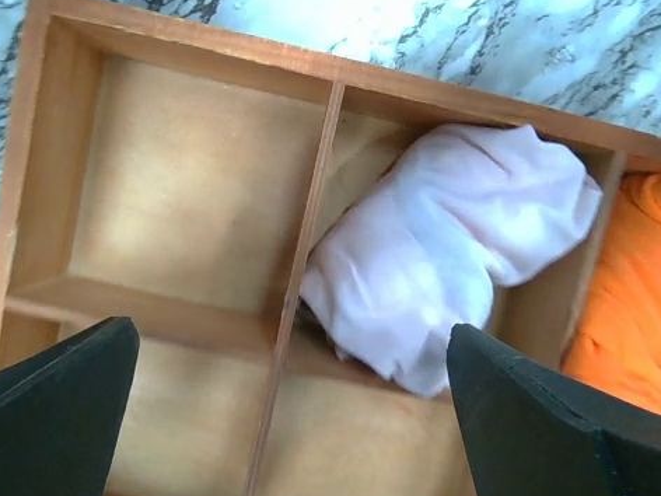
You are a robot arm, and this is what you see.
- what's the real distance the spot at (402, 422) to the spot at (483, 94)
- ~12.7 cm
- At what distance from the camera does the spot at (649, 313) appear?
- ~16.6 cm
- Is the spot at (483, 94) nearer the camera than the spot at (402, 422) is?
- yes
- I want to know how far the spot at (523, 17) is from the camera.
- ~20.3 cm
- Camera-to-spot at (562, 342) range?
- ~16.7 cm
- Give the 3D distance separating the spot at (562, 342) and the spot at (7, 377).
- ~14.7 cm
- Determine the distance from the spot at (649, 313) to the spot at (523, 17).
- ~11.2 cm
